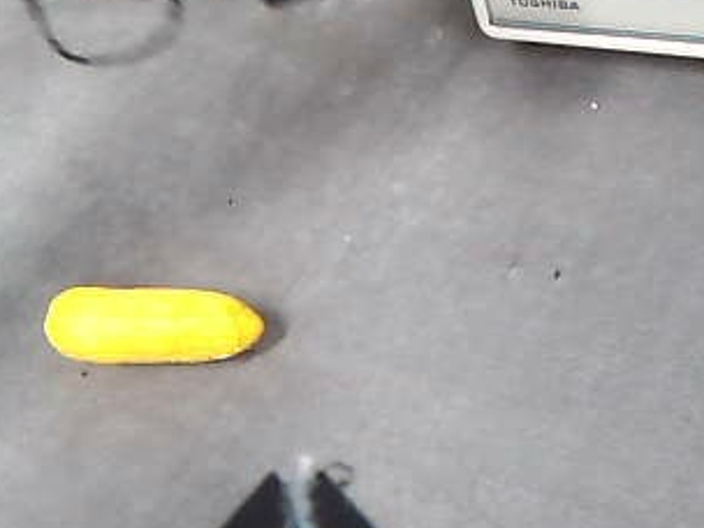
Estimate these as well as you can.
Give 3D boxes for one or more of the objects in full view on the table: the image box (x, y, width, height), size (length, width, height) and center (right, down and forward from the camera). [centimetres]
yellow toy corn: [44, 287, 220, 77]; [12.3, 3.5, 4.2]; [-10.8, 4.0, 57.7] cm

